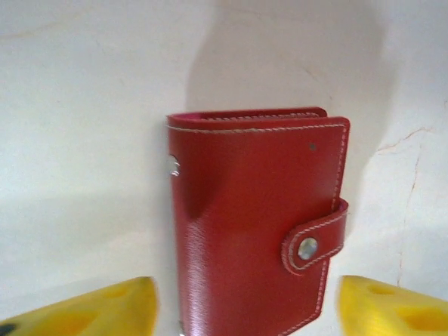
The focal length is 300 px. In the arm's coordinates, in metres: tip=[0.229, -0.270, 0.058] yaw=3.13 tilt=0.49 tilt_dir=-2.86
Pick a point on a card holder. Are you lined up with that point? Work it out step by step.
Card holder: at (253, 235)
Where the gripper would land: (223, 261)
Offset right in the image ≈ 0.012 m
Offset up in the image ≈ 0.008 m
Image right, in the arm's axes = (cos(yaw), sin(yaw)) = (cos(3.13), sin(3.13)) = (-1.000, 0.012)
Image up, in the arm's axes = (-sin(yaw), cos(yaw)) = (-0.012, -1.000)
Move = offset right × image right + offset up × image up = 0.012 × (-1.000, 0.012) + 0.008 × (-0.012, -1.000) = (-0.012, -0.008) m
Goal = tip + move = (0.229, -0.270) + (-0.012, -0.008) = (0.217, -0.278) m
Distance to move = √((-0.012)² + (-0.008)²) = 0.014 m
Lined up (within 0.02 m)? 0.014 < 0.02, so yes
